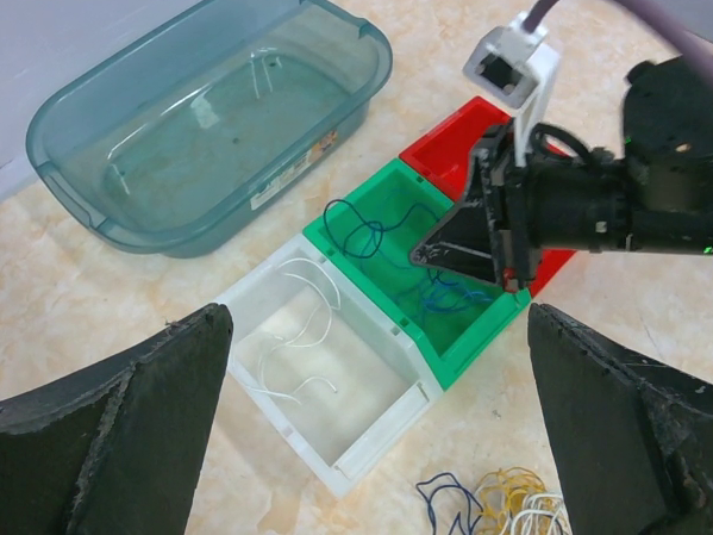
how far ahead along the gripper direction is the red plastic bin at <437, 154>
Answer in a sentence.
To be level with the red plastic bin at <437, 154>, the gripper must still advance 0.340 m.
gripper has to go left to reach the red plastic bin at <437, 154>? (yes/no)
no
